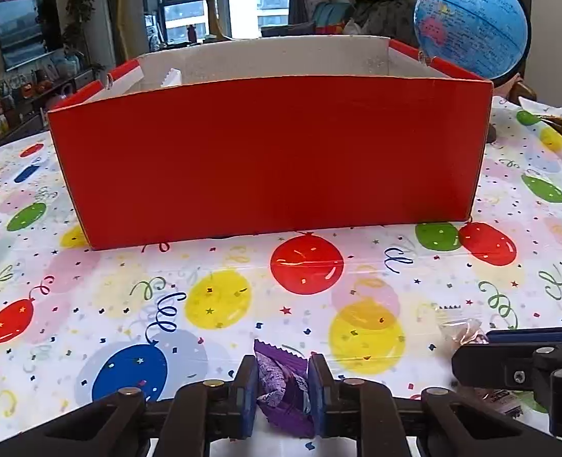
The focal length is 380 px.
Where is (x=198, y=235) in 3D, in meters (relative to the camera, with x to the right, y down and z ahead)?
(-0.056, 0.004, 0.257)

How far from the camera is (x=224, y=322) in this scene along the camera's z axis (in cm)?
19.6

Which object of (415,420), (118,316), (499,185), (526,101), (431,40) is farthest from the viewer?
(526,101)

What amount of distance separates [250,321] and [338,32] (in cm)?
233.5

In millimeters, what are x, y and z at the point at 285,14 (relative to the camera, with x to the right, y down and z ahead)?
(55, -2741, 4322)

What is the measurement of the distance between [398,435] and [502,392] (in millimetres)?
114

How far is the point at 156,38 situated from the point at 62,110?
5.107m

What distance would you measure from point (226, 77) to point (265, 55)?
0.048m

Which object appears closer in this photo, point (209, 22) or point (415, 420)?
point (415, 420)

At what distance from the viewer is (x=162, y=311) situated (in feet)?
0.670

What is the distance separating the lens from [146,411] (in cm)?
8.7

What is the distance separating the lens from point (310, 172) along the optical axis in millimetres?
233

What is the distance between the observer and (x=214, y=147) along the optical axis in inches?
8.59

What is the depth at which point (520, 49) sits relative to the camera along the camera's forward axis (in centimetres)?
33.4

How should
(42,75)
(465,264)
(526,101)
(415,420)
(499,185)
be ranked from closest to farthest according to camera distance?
(415,420), (465,264), (499,185), (526,101), (42,75)

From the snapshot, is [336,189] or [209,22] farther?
[209,22]

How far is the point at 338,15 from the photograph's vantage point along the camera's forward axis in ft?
9.410

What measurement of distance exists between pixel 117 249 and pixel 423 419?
23.3 cm

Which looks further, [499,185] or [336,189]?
[499,185]

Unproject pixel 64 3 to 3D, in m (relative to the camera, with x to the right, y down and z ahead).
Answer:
(-2.471, -2.704, 3.347)

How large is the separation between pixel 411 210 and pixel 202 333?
0.162 meters

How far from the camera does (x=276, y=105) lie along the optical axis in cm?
20.4

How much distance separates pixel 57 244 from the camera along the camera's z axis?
26.6cm
